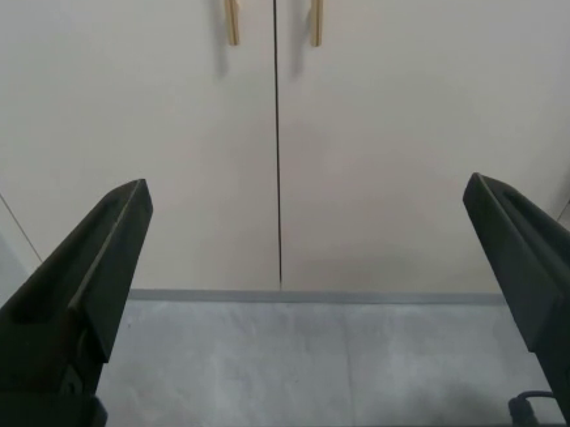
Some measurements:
**Now determine: the grey floor at (293, 361) or pixel (566, 38), which is farther from the camera? Answer in a sentence.**
The grey floor at (293, 361) is the farther one.

**Now determine: pixel (120, 11) or pixel (292, 114), which is farther from the camera? Answer in a sentence.**
Pixel (292, 114) is the farther one.

**Now determine: pixel (286, 56) or pixel (370, 405), which is farther from the camera? Answer in a sentence.**
Pixel (370, 405) is the farther one.

**How far apart are pixel (566, 38) and the grey floor at (293, 361) in real space, point to point? Tell me briefly.**
613 mm

**Tell me the distance from the viewpoint to pixel (536, 16). Tell me briefly.**
Roughly 406 mm from the viewpoint.

**I'd like the distance from the camera to pixel (378, 51). Tell me briefly.**
Approximately 432 mm.

